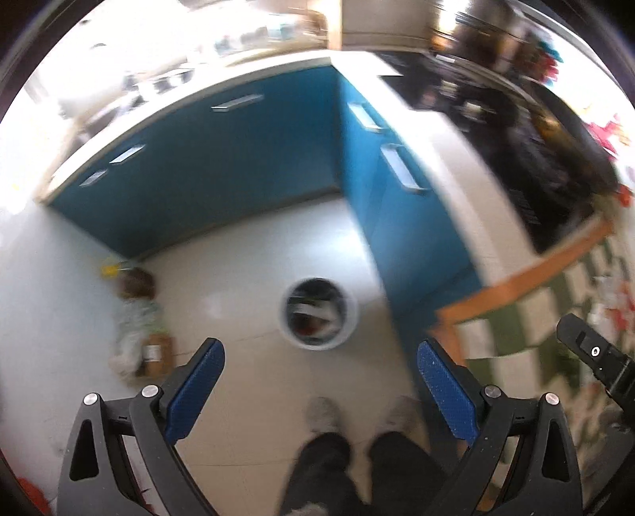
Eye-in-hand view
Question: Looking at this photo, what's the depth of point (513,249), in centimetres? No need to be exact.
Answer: Point (513,249) sits about 27 centimetres away.

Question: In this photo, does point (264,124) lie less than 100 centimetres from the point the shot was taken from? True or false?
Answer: true

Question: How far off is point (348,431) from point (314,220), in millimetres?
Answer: They're about 949 millimetres apart.

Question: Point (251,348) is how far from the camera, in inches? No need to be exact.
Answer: 37 inches from the camera.

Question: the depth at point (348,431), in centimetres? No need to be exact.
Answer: Somewhere near 81 centimetres.

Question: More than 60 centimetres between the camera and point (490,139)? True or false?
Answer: false

